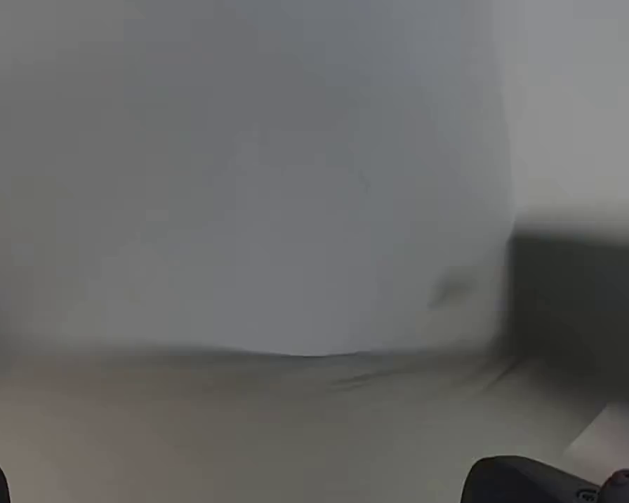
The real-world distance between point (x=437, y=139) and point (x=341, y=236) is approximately 0.53 metres.
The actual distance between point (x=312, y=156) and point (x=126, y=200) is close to 0.69 metres.
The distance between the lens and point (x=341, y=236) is 1.46 metres.
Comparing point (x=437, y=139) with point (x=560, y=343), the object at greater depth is point (x=437, y=139).
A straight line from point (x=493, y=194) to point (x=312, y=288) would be 0.82 metres long.
